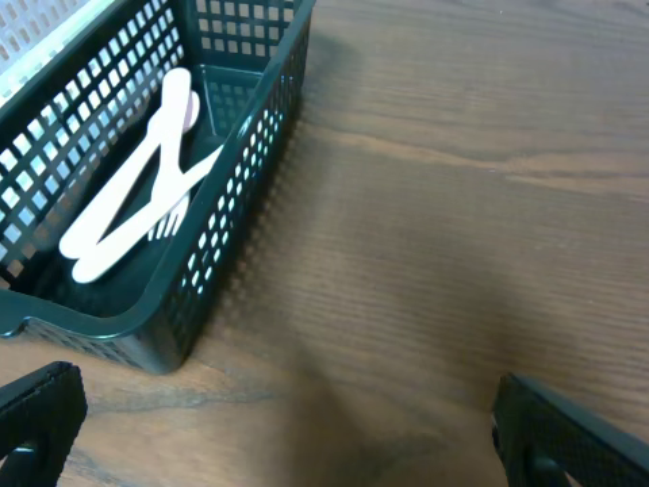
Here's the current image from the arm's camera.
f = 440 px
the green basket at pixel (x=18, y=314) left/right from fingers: left: 0.090 m
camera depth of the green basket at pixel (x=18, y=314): 0.146 m
